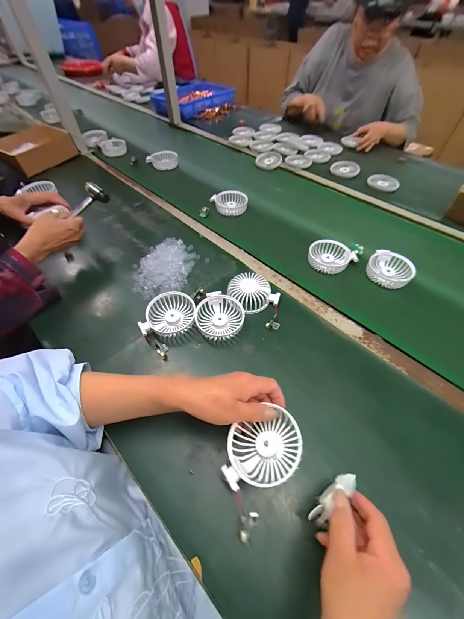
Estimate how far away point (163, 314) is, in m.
0.460
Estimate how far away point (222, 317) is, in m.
0.459
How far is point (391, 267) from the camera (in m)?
0.534
